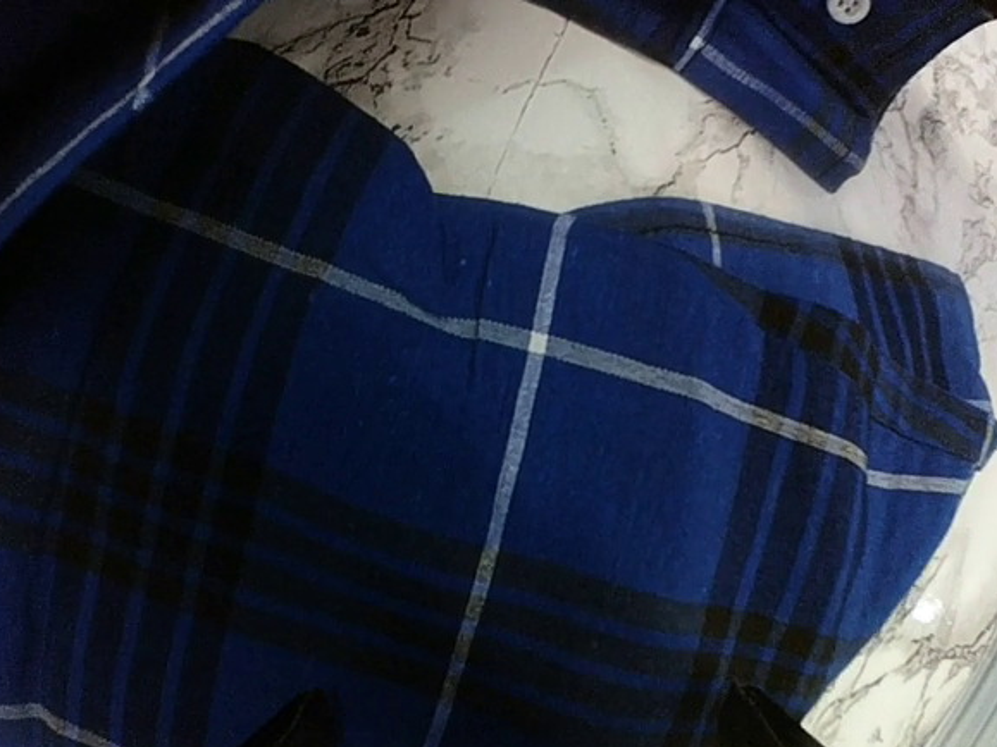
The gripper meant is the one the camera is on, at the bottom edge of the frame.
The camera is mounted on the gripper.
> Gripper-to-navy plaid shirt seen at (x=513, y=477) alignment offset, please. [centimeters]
0.2 left, 3.7 up
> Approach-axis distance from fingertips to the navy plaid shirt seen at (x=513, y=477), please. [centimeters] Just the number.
2.4
